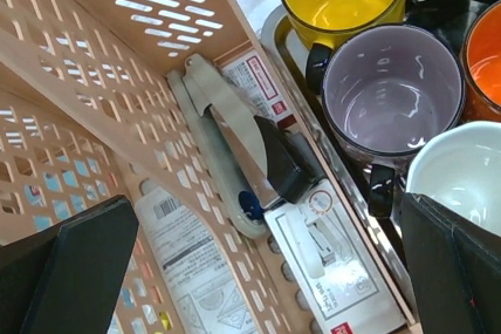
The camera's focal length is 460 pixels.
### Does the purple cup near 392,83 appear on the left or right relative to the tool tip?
Right

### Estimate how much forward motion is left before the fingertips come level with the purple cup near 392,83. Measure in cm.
19.0cm

